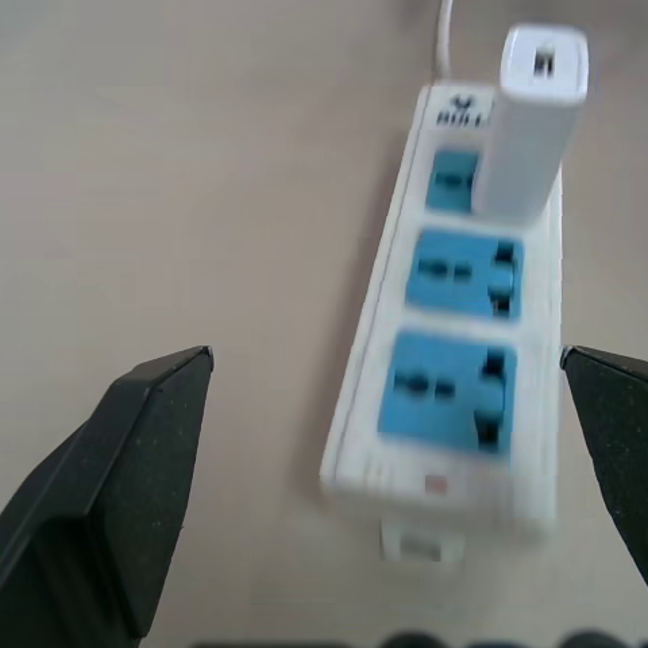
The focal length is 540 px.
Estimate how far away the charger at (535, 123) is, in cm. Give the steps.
Real size ~ 2.0 cm
Opposite edges: (492, 114), (571, 131)
Size in the image = sqrt((571 - 492)**2 + (131 - 114)**2) = 81 px
Distance = focal length * real size / size in the image = 540 * 2.0 / 81 = 13.3 cm
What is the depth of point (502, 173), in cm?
14.5
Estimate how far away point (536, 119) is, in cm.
13.0
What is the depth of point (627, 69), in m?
0.282
